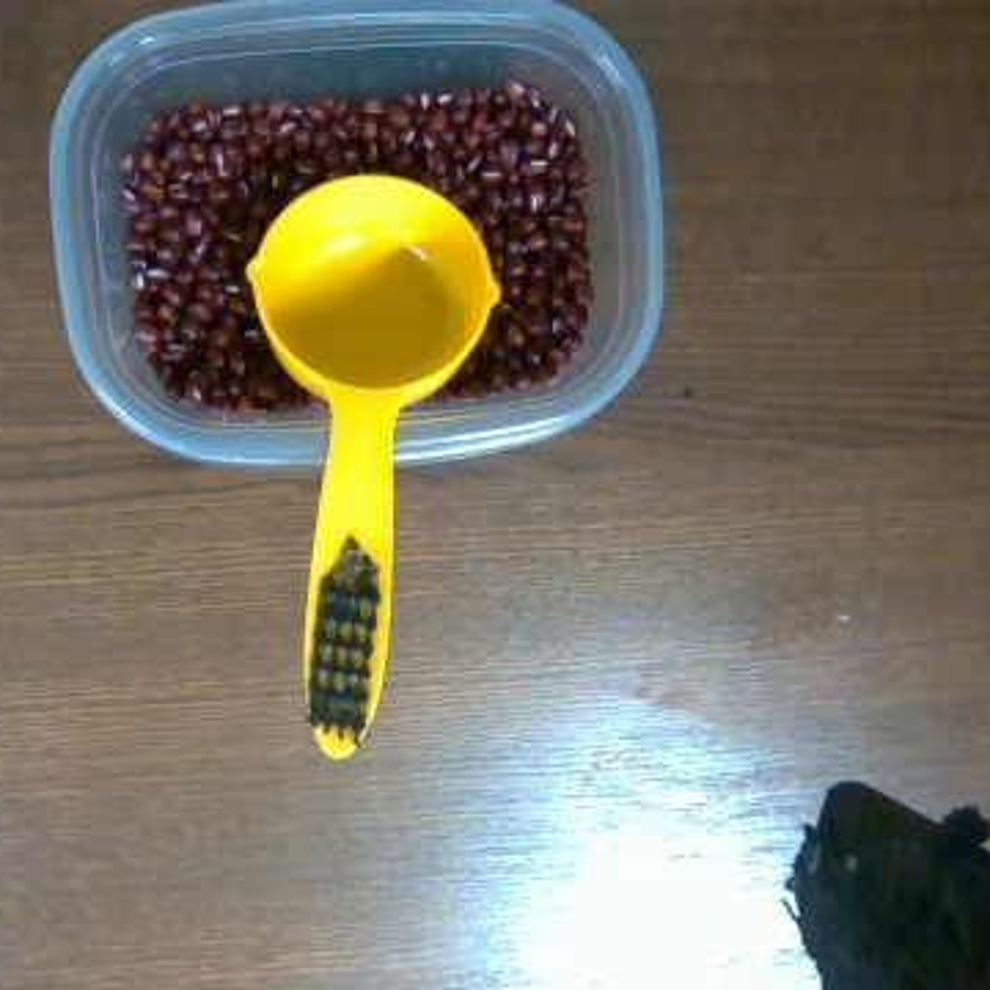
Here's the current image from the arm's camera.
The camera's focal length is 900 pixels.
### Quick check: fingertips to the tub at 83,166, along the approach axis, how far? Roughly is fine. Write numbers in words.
one hundred seventy millimetres

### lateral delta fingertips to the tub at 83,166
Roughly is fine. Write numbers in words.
eighty millimetres left

